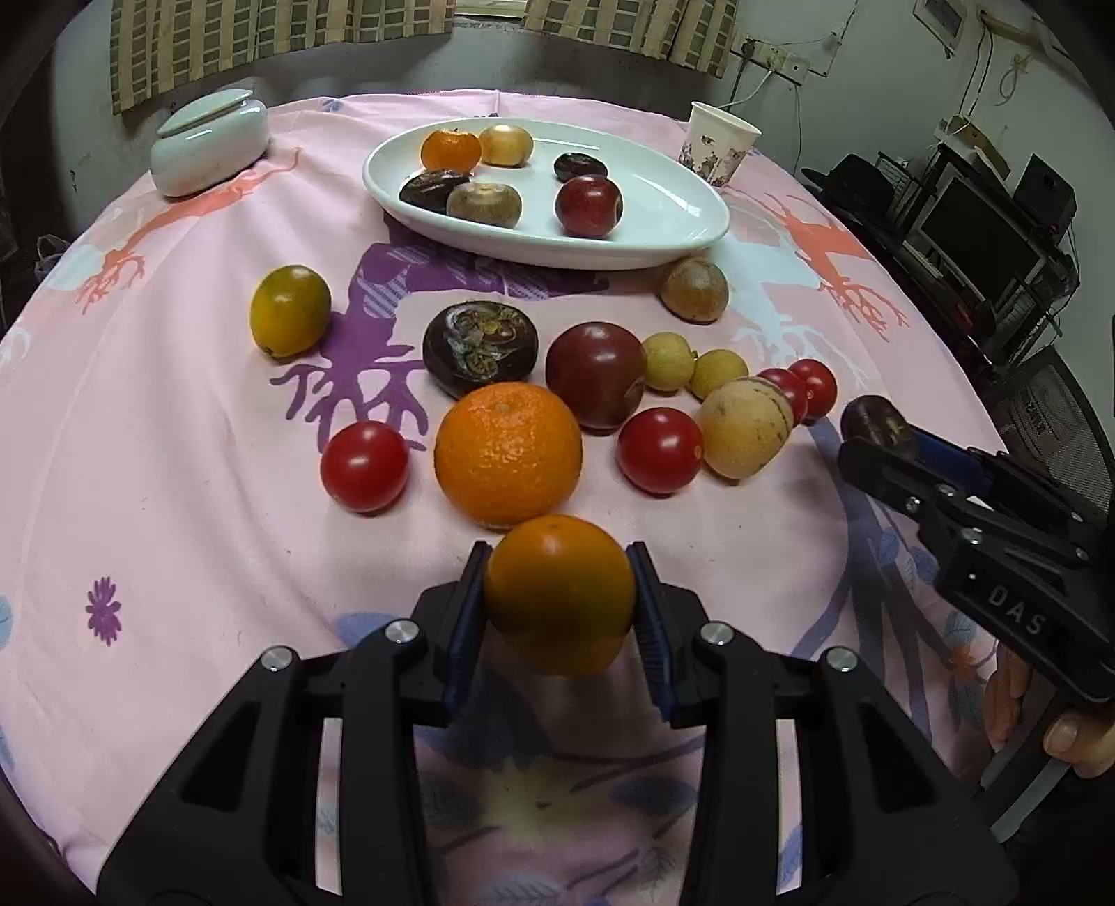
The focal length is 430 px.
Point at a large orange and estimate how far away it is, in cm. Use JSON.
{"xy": [509, 444], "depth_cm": 11.9}
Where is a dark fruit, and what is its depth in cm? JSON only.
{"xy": [474, 344], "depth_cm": 15.0}
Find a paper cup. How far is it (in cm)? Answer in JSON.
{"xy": [718, 143], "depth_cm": 30.1}
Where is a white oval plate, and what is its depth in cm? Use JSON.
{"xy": [675, 215], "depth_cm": 28.5}
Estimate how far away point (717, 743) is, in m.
0.05
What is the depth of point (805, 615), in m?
0.14
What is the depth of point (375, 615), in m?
0.12
